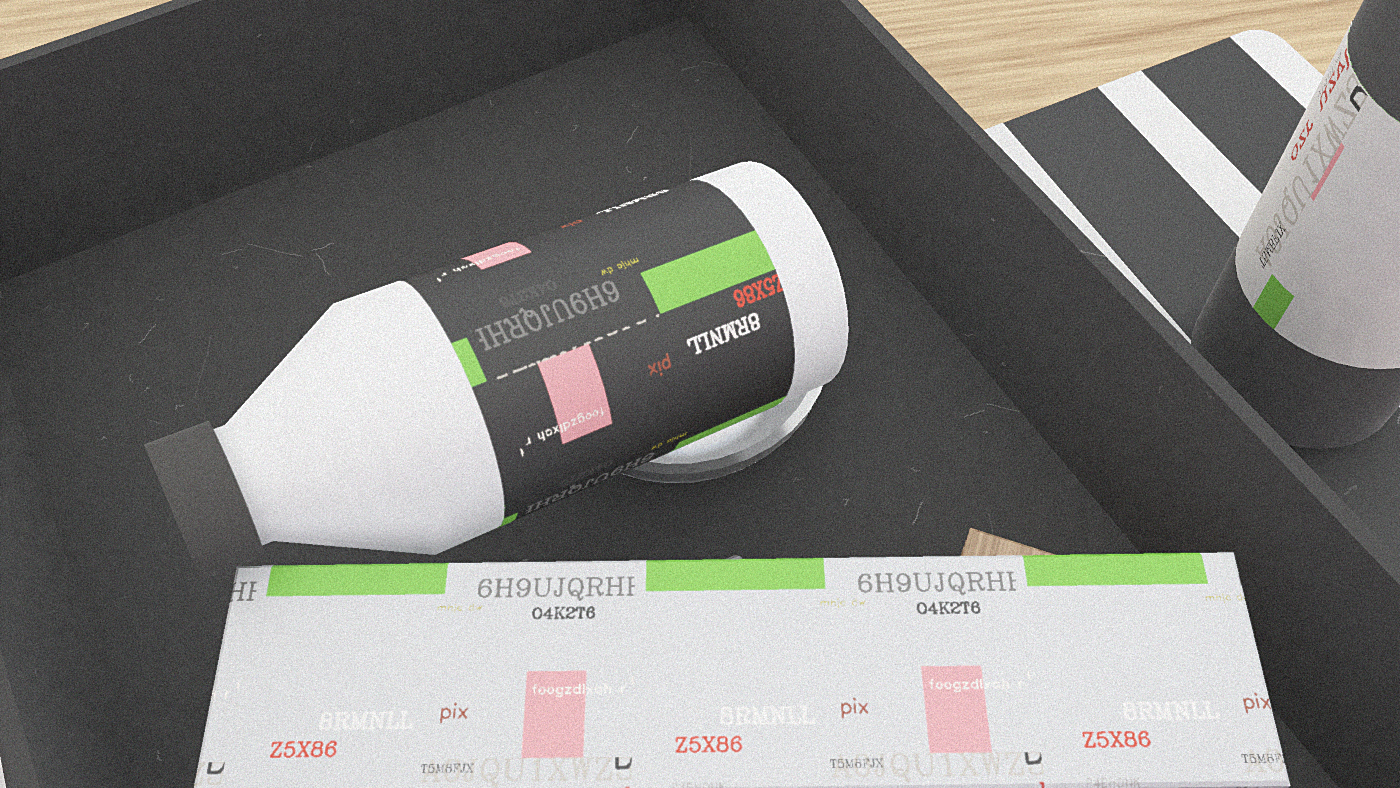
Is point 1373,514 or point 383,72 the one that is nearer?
point 1373,514

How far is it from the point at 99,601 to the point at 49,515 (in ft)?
0.100

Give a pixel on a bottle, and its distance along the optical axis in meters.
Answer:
[519,376], 0.262 meters

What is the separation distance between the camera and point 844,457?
0.364 metres

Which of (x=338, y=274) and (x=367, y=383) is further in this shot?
(x=338, y=274)

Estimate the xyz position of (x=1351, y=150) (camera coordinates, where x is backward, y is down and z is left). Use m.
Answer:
(-0.294, -0.055, -0.148)

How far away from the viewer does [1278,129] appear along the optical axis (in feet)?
1.434

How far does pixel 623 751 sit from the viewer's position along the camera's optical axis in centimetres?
24.3

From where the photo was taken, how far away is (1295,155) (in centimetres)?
31.7

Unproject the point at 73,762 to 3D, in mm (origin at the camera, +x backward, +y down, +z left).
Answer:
(-270, 77, 131)

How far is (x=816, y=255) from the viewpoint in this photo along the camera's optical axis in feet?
0.951

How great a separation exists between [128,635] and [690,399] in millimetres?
168

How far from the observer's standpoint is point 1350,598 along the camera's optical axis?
27.8cm

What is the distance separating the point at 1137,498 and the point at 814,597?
0.121 meters

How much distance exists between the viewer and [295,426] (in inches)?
10.06

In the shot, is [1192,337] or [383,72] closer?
[1192,337]

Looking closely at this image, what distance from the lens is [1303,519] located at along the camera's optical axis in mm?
281

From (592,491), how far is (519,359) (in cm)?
10.3
